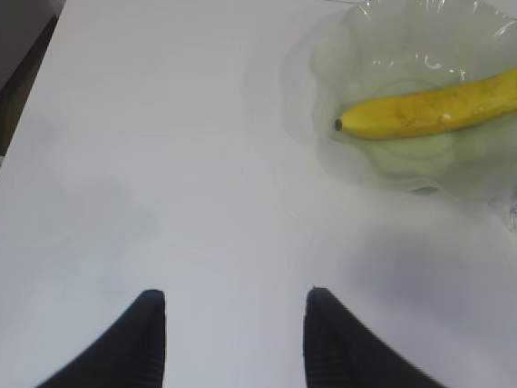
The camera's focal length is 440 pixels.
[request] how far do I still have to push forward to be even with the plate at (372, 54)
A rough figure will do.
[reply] 37cm along the approach axis.
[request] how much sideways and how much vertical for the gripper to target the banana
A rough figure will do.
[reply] The move is 18cm right and 1cm up.
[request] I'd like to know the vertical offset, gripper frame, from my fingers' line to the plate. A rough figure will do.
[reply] I'd say 5cm up.
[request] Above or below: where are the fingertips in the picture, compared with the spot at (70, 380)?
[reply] In the picture, the fingertips are above the spot at (70, 380).
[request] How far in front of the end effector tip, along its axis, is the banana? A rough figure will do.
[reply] I'd say 31cm.
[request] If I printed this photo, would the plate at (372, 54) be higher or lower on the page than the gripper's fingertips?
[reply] The plate at (372, 54) is higher in the photo.
